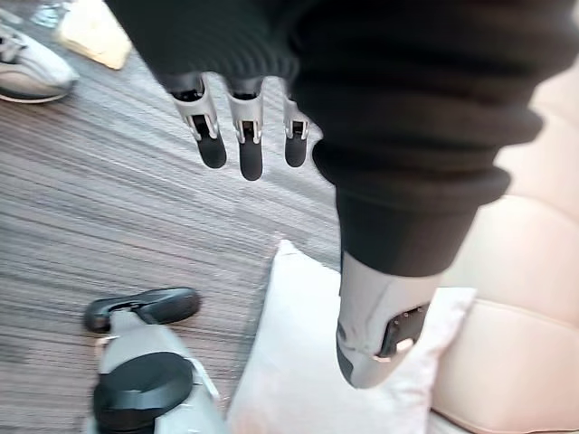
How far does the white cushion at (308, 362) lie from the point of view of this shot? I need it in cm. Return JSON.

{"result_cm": 51.2}

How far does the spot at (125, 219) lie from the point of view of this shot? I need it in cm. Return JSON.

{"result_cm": 55.2}

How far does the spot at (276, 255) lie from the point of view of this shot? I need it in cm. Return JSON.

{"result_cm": 69.3}

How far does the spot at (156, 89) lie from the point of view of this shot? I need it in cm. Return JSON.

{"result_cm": 59.2}

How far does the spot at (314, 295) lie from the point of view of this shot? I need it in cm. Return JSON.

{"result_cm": 58.4}

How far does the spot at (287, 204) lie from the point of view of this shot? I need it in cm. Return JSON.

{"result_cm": 71.7}

